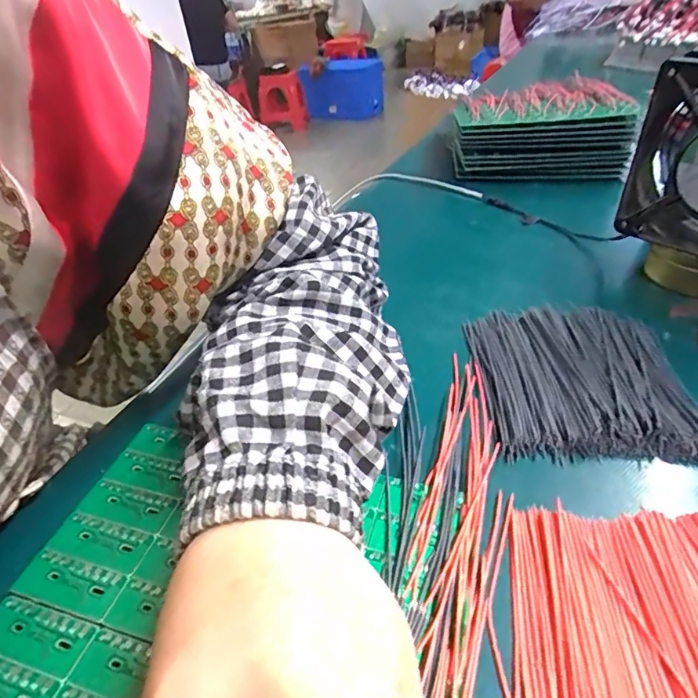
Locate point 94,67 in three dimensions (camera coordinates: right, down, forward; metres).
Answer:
(-0.099, -0.110, 0.189)

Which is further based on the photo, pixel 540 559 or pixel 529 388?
pixel 529 388

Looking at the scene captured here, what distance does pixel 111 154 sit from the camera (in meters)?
0.197

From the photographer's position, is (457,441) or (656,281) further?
(656,281)

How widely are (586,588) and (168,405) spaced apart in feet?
0.840

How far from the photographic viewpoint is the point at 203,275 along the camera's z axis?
234 millimetres

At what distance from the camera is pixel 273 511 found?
0.161 m

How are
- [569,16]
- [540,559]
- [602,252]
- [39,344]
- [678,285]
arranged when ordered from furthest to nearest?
[569,16] > [602,252] > [678,285] > [39,344] > [540,559]

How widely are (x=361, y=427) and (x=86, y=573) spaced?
142 mm

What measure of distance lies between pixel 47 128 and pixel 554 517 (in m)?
0.274

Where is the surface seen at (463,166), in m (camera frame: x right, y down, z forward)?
(0.131, -0.209, 0.556)

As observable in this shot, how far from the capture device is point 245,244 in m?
0.254

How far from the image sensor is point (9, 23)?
16.7cm

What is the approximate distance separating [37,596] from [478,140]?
55.5 centimetres

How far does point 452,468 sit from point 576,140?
424mm

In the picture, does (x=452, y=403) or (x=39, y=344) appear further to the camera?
(x=452, y=403)

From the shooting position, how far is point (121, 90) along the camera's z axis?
7.81 inches

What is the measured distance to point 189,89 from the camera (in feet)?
0.737

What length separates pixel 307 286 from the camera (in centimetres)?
25.4

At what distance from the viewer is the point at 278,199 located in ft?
0.856

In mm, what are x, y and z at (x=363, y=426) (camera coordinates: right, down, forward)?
(6, 31, 197)

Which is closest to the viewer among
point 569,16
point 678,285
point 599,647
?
point 599,647

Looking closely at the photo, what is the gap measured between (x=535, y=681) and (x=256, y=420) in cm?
14.1
